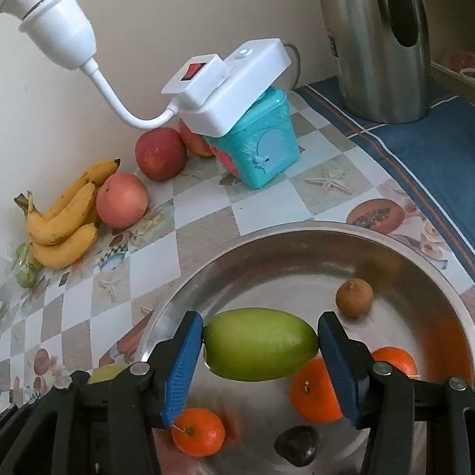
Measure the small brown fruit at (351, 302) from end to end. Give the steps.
True size ≈ 2.6 cm
Endpoints: (345, 315), (363, 280)
Apparent size = √((363 - 345)² + (315 - 280)²) = 39 px
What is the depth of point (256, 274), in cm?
20.8
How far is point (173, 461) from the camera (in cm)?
13.9
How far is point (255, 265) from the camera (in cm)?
20.6
